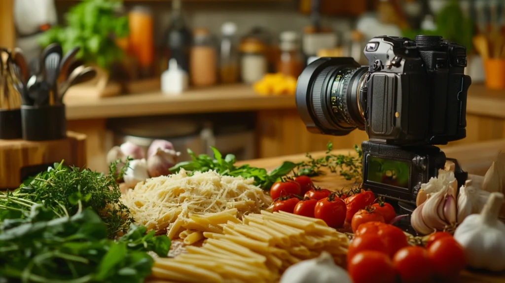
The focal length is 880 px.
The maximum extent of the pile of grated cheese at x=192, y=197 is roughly 6 in.
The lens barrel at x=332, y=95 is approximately 4 in in width.
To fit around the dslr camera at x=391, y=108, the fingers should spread 7 in.
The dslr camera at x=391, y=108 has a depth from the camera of 35 in.
